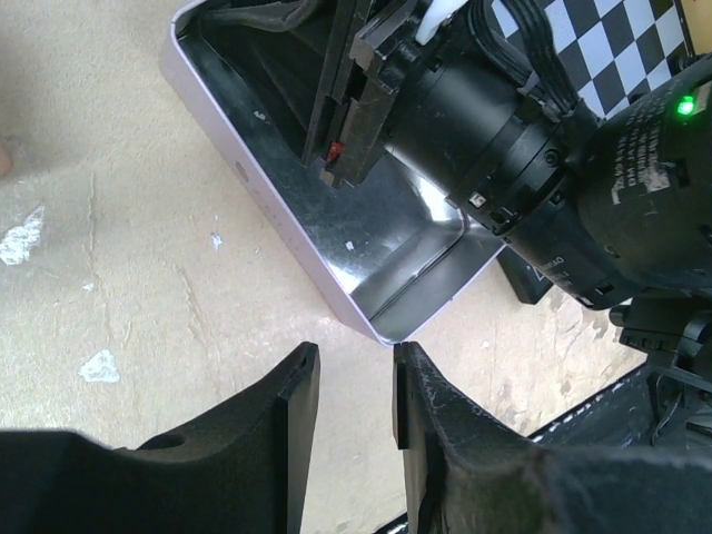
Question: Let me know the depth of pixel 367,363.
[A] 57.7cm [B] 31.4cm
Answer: [B]

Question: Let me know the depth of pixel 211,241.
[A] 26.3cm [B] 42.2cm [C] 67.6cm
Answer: [A]

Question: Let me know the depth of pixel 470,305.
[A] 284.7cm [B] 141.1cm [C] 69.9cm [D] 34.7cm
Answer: [D]

